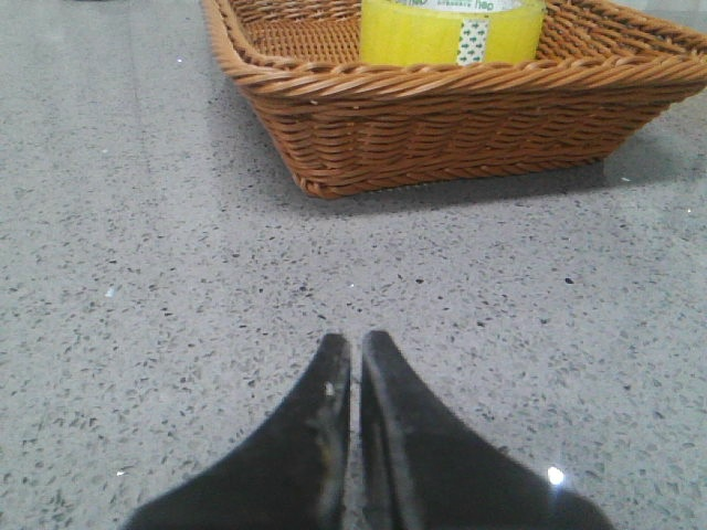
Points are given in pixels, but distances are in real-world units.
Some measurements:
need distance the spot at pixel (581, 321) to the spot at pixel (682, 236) 8.8 cm.
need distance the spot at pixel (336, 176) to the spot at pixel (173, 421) 13.0 cm.
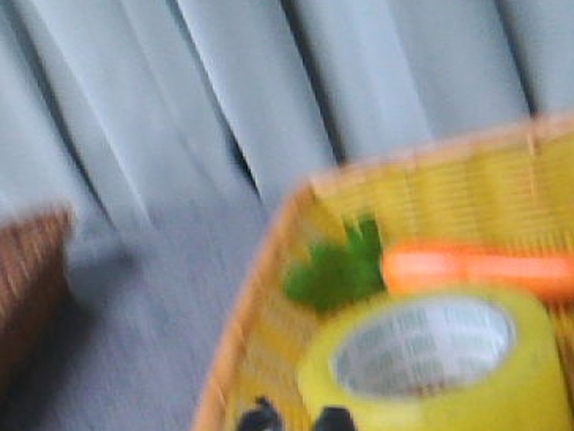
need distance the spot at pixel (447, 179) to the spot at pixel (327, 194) 7.9 cm.
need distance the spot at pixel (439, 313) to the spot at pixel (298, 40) 34.1 cm.
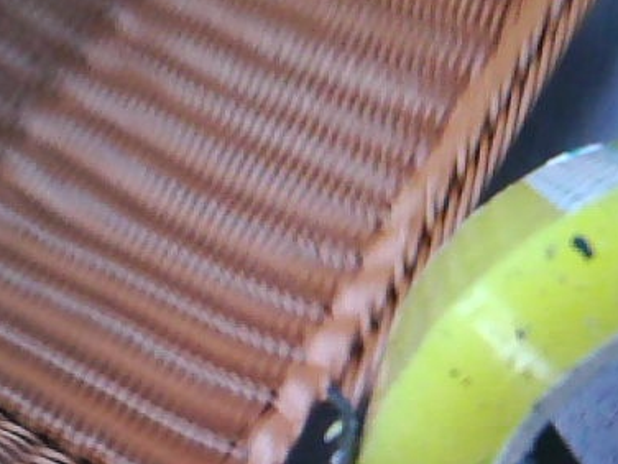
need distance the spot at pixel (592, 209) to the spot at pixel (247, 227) 26.4 cm.
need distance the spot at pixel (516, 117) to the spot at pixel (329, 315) 10.2 cm.
